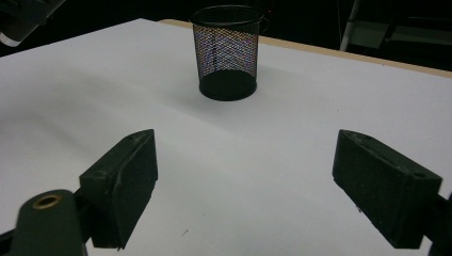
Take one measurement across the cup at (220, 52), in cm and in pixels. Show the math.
Physical span: about 7.6 cm
Opposite edges: (195, 52), (257, 52)
Span in pixels = 257 - 195 = 62 px
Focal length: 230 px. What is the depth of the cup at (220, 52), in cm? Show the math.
Distance from the camera = focal length * physical span / span in pixels = 230 * 7.6 / 62 = 28.2 cm
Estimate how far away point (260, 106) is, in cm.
29.9
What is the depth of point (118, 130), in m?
0.269
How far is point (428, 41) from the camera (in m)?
1.198
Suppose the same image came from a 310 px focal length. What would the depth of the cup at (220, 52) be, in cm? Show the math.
Distance from the camera = focal length * physical span / span in pixels = 310 * 7.6 / 62 = 38.0 cm
